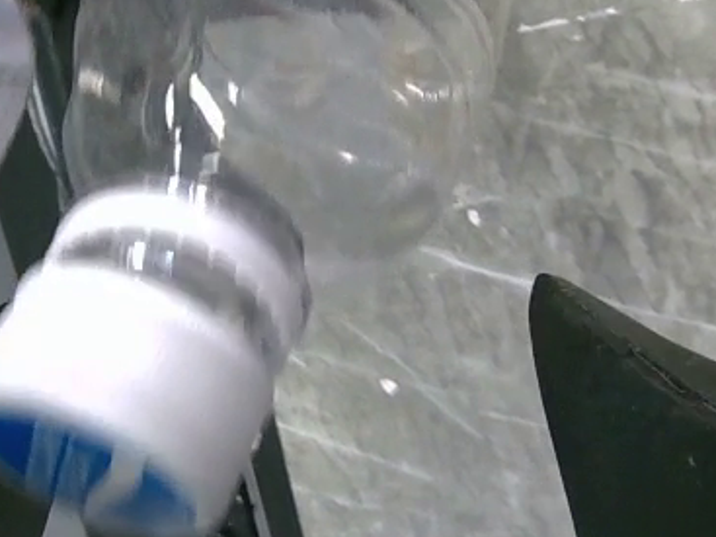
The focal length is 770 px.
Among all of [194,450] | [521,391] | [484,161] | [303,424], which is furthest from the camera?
[303,424]

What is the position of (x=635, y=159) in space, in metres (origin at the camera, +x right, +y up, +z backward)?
(0.125, 0.050, -0.347)

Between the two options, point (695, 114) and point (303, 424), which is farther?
point (303, 424)

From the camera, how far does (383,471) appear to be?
44.3cm

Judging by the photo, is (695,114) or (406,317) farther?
(406,317)

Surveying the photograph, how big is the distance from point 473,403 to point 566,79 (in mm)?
173

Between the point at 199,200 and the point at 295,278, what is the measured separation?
15mm

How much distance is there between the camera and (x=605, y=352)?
0.111 m

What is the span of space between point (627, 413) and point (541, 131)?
0.269 meters

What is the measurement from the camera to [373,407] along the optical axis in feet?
1.412

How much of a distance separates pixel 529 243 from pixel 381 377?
0.111m

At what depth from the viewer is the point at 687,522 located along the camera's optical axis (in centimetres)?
8.7

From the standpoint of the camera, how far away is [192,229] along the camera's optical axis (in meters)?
0.079

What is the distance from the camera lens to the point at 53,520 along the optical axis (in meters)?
0.535

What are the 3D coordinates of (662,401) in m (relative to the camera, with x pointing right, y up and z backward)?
(0.035, -0.015, -0.092)

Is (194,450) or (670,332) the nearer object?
(194,450)

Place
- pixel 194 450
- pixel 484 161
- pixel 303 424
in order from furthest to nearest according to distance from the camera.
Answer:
1. pixel 303 424
2. pixel 484 161
3. pixel 194 450

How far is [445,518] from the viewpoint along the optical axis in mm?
440

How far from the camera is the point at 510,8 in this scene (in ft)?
1.116

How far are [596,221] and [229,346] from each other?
31.2 cm

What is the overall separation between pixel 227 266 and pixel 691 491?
0.180ft

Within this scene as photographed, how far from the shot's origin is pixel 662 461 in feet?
0.303

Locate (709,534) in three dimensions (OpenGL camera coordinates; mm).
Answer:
(36, -27, -82)
